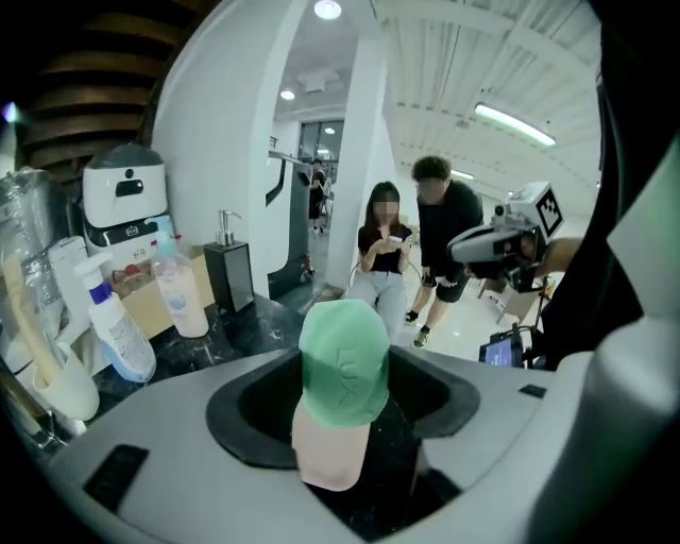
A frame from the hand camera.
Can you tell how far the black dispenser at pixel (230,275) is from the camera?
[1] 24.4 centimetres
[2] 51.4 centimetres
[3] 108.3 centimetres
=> 1
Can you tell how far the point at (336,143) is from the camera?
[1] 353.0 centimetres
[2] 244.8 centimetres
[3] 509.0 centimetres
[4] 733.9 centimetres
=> 3
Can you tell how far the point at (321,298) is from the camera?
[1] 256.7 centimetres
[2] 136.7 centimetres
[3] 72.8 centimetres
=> 2
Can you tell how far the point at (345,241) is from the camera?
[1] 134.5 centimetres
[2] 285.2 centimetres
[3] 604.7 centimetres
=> 1
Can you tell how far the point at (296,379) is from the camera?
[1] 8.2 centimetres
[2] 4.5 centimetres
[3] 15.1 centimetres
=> 1
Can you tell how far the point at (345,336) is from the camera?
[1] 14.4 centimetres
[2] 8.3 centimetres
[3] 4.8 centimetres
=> 2
